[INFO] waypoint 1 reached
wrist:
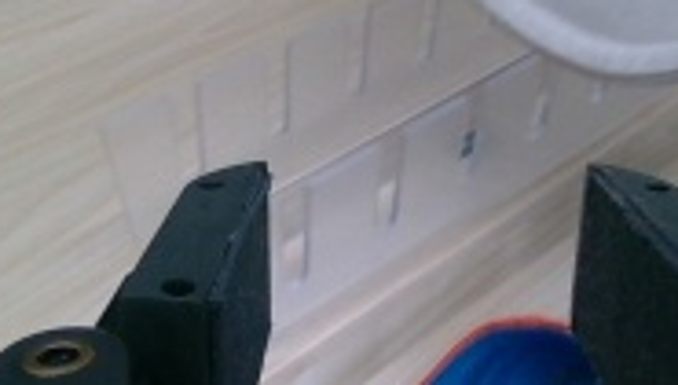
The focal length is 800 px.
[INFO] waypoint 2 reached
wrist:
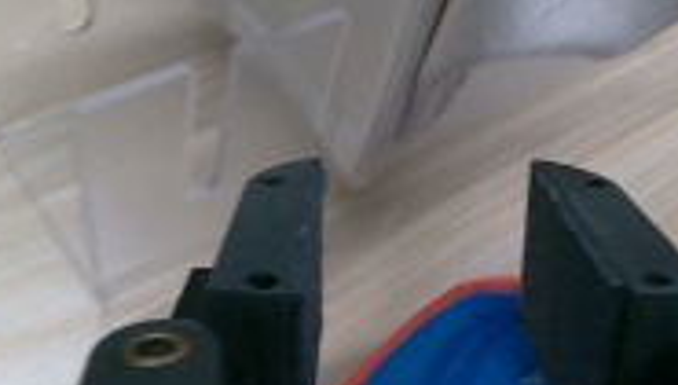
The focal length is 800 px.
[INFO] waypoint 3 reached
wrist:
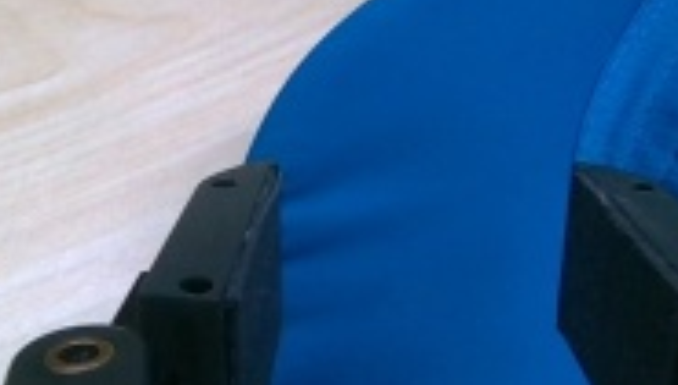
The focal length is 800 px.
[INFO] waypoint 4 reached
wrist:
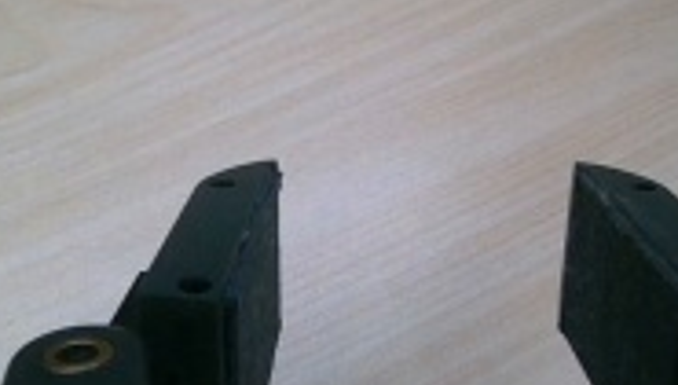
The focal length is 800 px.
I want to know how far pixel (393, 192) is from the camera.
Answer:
Approximately 16.8 centimeters
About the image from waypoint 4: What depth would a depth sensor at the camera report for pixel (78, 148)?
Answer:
Approximately 16.6 centimeters
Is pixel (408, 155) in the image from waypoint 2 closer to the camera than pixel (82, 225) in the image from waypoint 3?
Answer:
No
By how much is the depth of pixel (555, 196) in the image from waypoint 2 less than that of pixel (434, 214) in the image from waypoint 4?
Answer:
6.5 centimeters
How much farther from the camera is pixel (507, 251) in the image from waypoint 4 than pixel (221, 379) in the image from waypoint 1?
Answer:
8.1 centimeters
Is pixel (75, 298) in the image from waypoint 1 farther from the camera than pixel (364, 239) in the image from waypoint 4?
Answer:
Yes
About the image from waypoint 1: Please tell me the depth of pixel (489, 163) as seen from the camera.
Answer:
Approximately 30.0 centimeters
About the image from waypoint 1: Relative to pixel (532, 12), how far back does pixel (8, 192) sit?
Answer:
Approximately 10.5 centimeters
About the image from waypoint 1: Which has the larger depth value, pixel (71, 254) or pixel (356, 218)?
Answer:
Pixel (71, 254)
